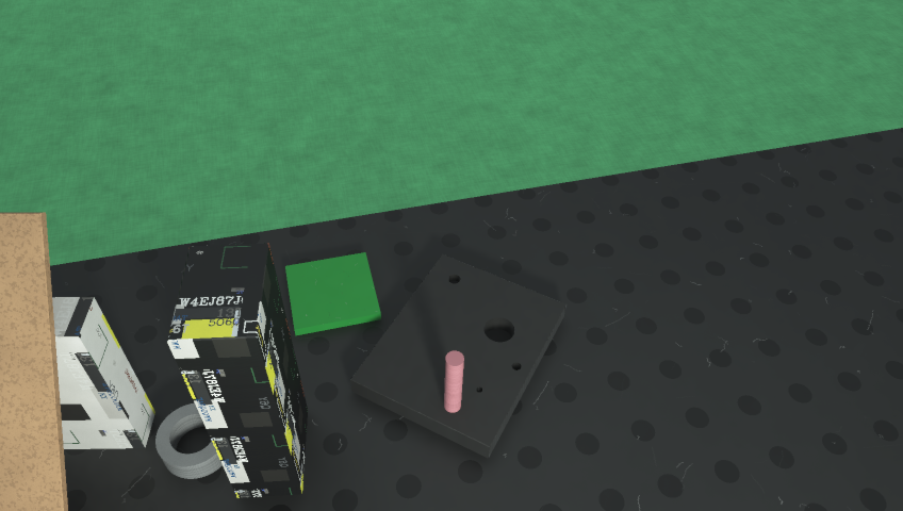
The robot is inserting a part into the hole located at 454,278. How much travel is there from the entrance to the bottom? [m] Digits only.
0.008
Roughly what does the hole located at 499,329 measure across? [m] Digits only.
0.025
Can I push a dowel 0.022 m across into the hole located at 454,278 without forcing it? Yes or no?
No.
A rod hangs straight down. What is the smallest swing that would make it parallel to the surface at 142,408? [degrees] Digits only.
0
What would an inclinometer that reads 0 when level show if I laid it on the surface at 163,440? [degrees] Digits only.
1
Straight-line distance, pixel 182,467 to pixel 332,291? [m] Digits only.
0.190
